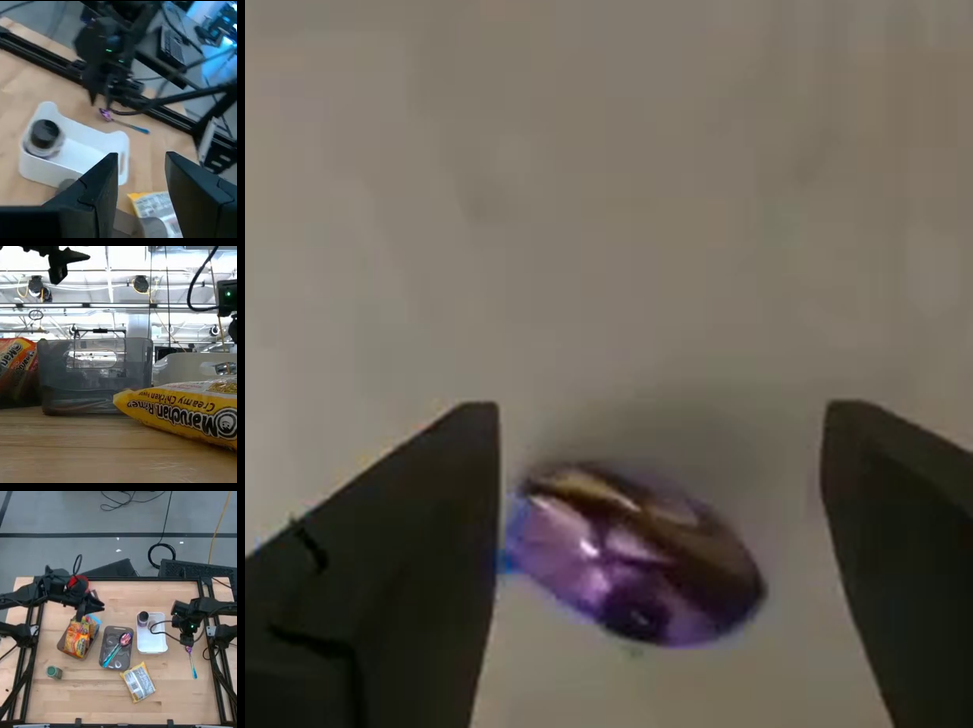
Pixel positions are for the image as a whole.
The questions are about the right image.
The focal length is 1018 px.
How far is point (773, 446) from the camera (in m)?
0.161
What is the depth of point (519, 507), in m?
0.170
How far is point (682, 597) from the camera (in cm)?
15.8
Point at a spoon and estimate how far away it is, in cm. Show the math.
Location: (632, 557)
Endpoints: (600, 623), (665, 491)
Span in the image = sqrt((665 - 600)^2 + (623 - 491)^2) = 147 px
Actual span: about 2.4 cm
Depth = focal length * actual span / span in the image = 1018 * 2.4 / 147 = 16.6 cm
